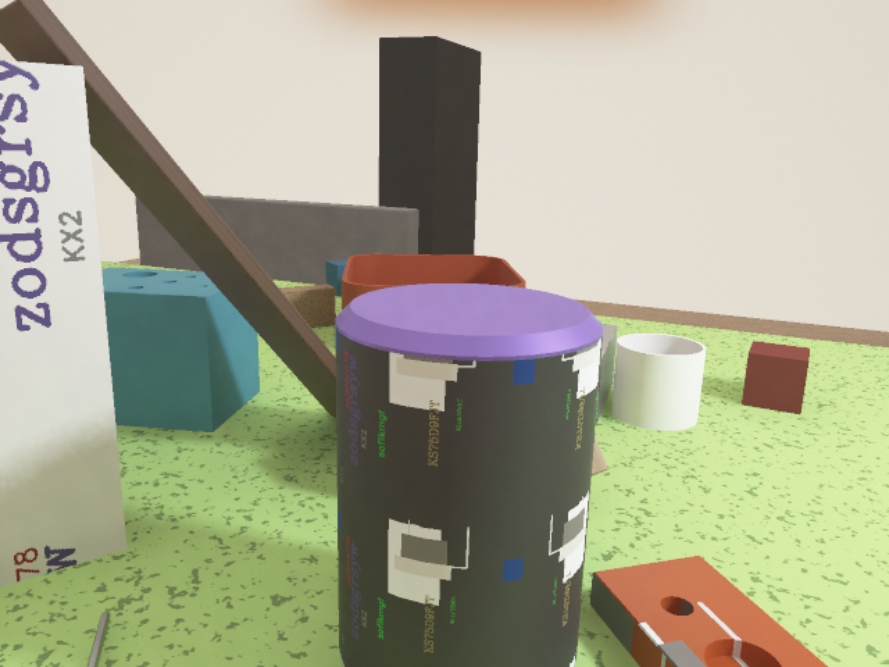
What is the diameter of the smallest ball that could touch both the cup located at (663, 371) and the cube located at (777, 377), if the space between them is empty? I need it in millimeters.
Around 39 millimeters.
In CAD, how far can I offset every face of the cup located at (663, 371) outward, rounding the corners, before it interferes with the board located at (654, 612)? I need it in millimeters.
Around 154 millimeters.
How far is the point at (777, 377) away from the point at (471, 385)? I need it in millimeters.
Around 337 millimeters.
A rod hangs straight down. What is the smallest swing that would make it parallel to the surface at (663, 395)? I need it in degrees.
Around 0°.
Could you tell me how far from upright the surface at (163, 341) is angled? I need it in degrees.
Around 0°.
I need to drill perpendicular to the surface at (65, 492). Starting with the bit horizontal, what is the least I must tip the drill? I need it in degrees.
Around 0°.
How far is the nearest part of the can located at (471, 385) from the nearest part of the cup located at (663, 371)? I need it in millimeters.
Around 181 millimeters.
